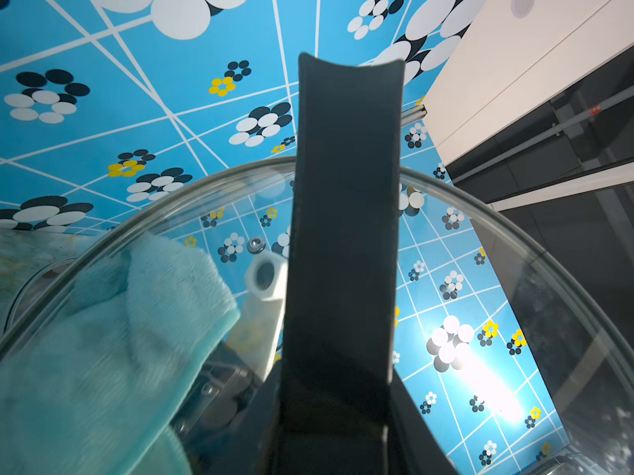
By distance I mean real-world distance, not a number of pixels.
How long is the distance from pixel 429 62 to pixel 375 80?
65.8cm

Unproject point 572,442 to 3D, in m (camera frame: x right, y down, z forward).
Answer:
(0.614, 0.462, 0.634)

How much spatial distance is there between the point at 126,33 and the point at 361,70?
320 millimetres

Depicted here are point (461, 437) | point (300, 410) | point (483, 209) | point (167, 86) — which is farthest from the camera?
point (461, 437)

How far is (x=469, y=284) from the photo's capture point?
78.0cm

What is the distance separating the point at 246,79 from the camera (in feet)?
1.344

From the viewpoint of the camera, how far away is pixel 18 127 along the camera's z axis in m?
0.329

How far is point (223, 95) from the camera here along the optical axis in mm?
421

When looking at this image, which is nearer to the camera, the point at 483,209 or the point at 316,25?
the point at 483,209

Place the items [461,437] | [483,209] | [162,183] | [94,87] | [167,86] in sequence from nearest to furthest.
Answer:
[483,209], [94,87], [167,86], [162,183], [461,437]

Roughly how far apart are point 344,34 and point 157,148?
0.364 meters

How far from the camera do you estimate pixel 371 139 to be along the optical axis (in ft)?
0.292

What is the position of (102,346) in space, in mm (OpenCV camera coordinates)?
(-111, 53, 147)

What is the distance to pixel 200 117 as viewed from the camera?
0.446 meters

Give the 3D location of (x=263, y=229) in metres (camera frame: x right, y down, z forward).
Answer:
(-0.156, -0.025, 0.806)

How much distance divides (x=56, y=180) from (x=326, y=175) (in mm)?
549

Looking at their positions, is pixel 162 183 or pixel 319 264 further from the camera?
pixel 162 183

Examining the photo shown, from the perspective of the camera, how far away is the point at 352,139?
0.089 metres

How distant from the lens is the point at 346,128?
0.293 feet

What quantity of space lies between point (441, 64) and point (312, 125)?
2.430 feet

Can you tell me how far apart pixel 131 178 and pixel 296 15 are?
0.411 metres

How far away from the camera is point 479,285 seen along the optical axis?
30.73 inches

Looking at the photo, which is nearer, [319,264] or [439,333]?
[319,264]
